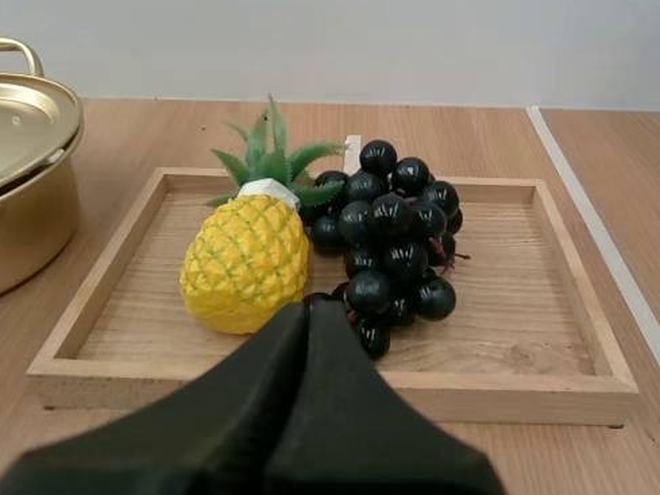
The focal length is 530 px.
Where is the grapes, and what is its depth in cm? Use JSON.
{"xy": [390, 224], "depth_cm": 24.0}
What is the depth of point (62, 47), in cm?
46.1
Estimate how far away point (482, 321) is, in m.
0.270
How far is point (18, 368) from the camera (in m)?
0.250
